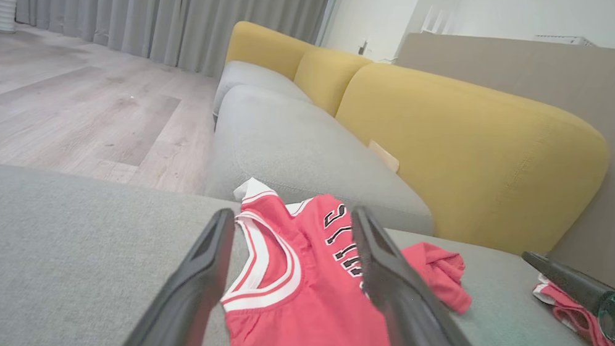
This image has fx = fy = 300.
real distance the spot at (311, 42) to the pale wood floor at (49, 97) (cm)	283.8
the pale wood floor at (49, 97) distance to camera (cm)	144.9
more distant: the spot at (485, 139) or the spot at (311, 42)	spot at (311, 42)
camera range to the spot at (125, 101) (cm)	177.7
